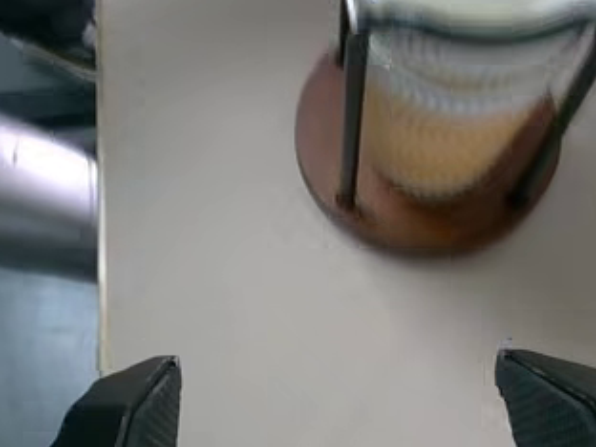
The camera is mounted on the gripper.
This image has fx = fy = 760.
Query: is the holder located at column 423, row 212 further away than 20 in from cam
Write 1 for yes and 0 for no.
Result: 0
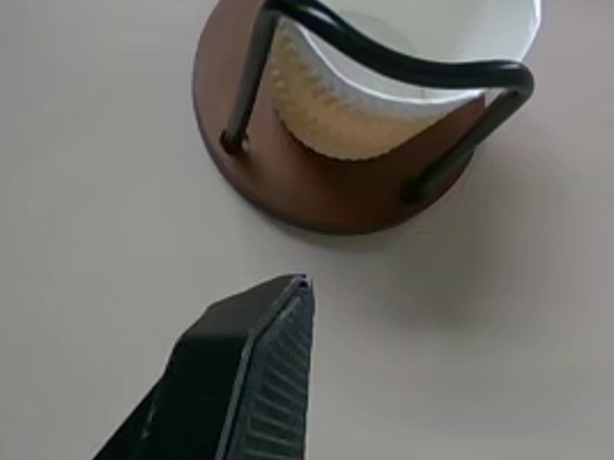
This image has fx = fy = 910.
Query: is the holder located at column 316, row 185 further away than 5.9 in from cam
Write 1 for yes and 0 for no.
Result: 1
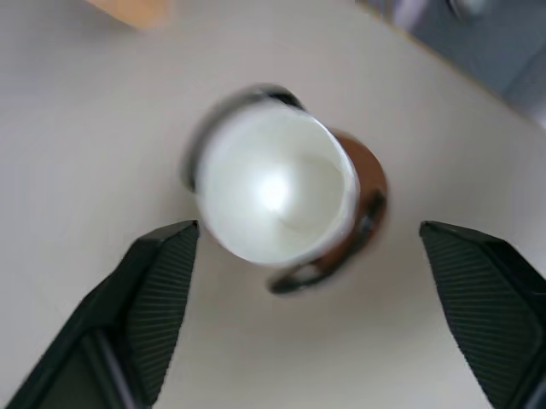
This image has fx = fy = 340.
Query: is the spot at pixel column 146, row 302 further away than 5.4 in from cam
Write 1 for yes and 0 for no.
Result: 0
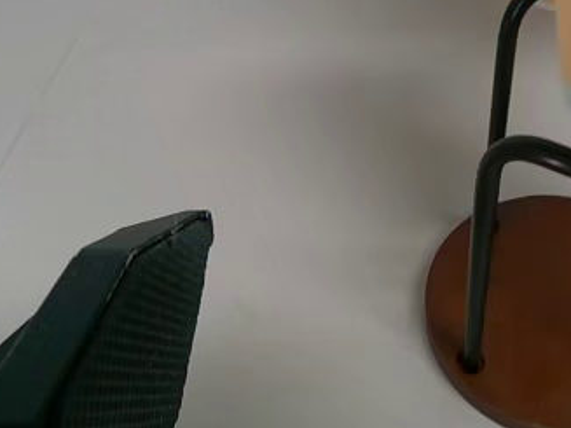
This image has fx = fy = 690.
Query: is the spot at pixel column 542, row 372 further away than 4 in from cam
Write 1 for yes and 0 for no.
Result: 1
